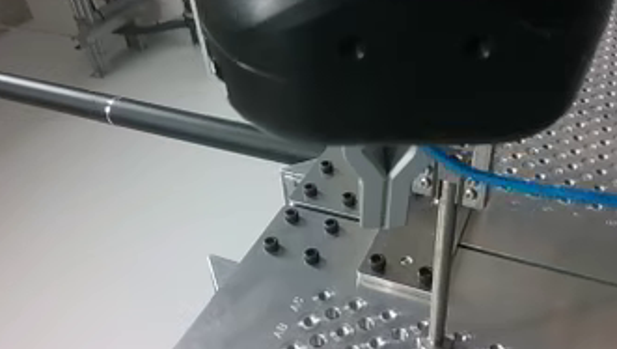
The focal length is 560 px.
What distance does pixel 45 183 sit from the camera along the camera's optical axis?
5.304ft

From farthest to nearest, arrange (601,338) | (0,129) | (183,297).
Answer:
(0,129) > (183,297) > (601,338)

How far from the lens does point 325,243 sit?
37.0 centimetres

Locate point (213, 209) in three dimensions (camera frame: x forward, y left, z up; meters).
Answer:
(1.459, 0.242, -0.091)

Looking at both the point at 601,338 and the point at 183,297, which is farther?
the point at 183,297

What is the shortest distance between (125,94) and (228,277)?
1.749m

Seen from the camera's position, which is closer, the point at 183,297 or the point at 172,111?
the point at 172,111

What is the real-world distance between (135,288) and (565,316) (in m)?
1.115

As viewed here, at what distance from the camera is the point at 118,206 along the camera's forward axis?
59.38 inches

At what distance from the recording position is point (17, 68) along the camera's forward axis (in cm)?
222.9

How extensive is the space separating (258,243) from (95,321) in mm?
963

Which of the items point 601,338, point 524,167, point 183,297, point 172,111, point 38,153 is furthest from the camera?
point 38,153

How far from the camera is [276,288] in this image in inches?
13.47

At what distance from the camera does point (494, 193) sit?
1.300 ft

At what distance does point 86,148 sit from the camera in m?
1.740

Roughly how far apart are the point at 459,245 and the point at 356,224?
69 mm

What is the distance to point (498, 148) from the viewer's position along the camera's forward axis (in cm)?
43.8

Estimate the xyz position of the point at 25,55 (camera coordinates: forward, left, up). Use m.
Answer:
(2.315, 1.114, 0.470)

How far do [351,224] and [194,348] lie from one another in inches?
5.08

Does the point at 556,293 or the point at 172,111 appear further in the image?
the point at 172,111

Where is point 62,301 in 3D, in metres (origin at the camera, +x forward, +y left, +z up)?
(1.265, 0.534, -0.276)

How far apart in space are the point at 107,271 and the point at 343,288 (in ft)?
3.628

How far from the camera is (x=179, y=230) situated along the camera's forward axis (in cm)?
141.1
